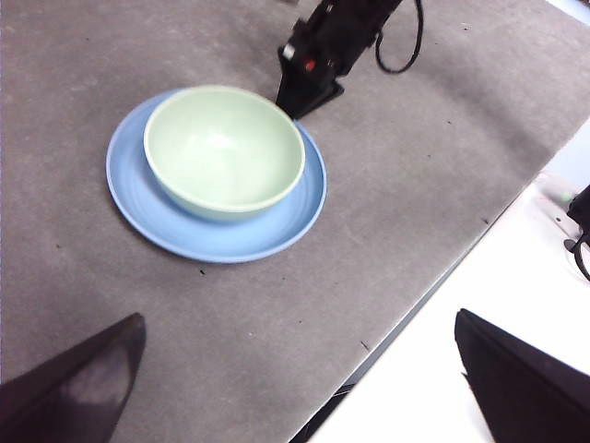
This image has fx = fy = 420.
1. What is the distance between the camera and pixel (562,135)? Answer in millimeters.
Looking through the camera, pixel (562,135) is about 609 mm away.
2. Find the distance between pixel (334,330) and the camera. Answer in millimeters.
Pixel (334,330) has a depth from the camera of 370 mm.
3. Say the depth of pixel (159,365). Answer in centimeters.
Measured from the camera, pixel (159,365) is 32.6 cm away.
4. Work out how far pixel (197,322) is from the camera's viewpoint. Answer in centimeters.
The distance between the lens and pixel (197,322) is 35.0 cm.
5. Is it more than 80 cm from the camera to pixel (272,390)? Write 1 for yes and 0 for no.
0
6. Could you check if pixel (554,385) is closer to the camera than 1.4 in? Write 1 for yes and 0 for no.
0
